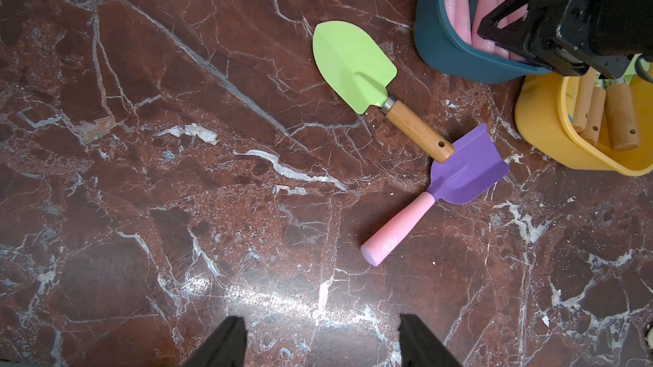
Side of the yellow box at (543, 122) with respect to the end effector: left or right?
right
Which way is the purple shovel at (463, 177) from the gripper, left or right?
right
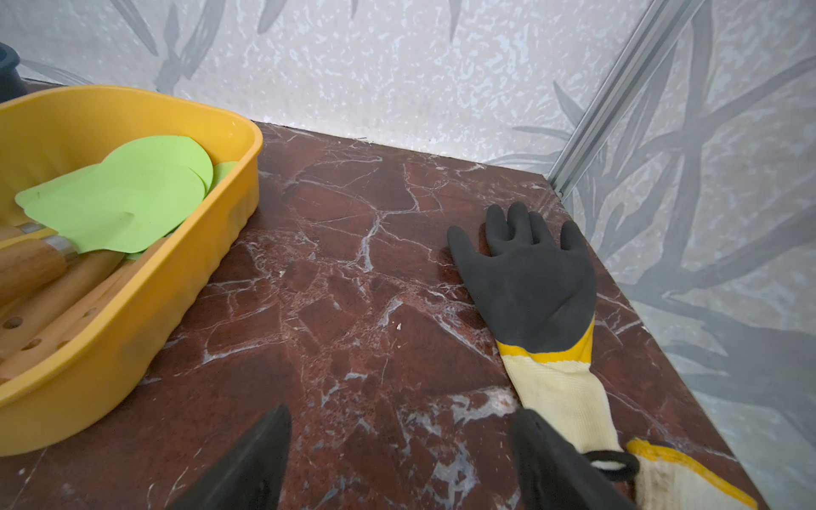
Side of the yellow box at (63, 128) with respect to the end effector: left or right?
left
